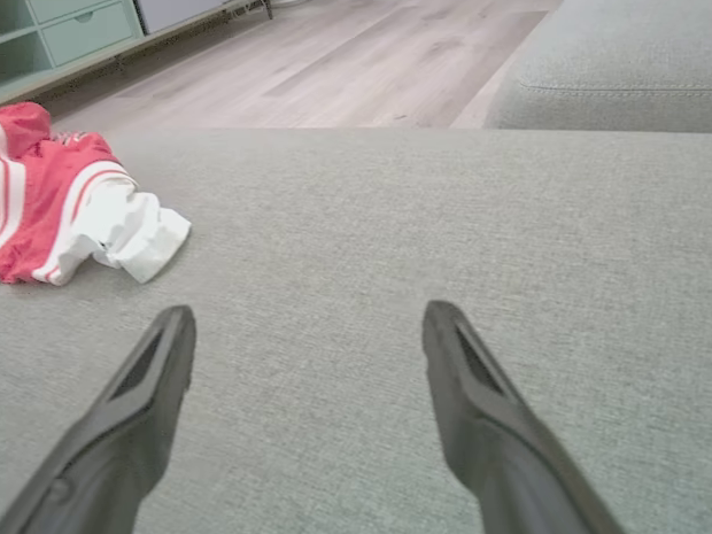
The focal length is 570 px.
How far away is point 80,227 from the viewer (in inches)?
11.65

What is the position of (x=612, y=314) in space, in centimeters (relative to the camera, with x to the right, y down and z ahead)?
(9.5, 1.8, 22.1)

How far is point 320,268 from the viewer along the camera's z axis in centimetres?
27.6

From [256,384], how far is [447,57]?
190.7 centimetres

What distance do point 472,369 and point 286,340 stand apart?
0.153 metres

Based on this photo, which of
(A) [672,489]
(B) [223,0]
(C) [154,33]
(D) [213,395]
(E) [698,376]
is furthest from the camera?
(B) [223,0]

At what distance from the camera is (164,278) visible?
293 millimetres

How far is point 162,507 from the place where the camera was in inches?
7.27

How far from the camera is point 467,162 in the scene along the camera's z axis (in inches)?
14.23

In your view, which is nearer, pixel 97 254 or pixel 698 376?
pixel 698 376

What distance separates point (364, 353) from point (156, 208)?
0.161 m

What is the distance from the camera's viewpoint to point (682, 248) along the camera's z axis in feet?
0.809

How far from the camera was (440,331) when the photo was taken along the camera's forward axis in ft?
0.333

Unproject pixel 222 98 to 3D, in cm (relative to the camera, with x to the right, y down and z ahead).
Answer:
(-47.7, -60.2, 199.2)

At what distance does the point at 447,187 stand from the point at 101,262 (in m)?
0.201

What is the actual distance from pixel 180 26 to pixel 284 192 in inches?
99.38

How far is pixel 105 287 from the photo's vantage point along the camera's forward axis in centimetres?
29.6

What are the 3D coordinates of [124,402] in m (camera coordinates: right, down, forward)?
(-0.034, 0.020, 0.080)

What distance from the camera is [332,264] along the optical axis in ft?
0.906

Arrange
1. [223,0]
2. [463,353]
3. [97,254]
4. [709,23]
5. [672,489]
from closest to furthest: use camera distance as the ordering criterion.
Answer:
[463,353] < [672,489] < [97,254] < [709,23] < [223,0]

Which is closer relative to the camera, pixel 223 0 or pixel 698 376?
pixel 698 376

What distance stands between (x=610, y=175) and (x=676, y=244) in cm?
7.7

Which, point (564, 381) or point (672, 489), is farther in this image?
point (564, 381)
